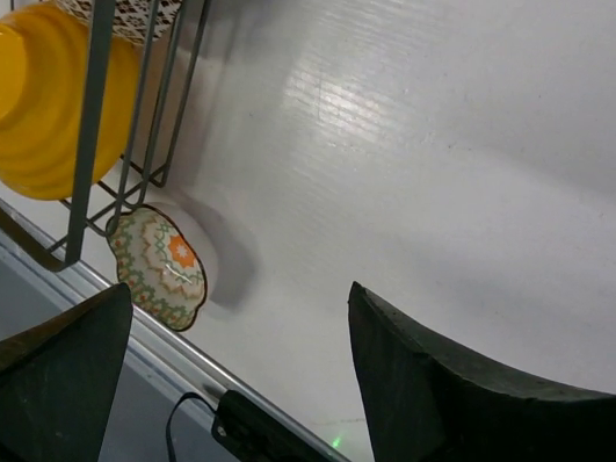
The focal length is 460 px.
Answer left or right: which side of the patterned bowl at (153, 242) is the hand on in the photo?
right

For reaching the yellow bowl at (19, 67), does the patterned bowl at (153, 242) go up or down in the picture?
up

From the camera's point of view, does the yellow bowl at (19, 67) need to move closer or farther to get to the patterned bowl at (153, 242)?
farther

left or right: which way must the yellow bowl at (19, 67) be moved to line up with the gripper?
right

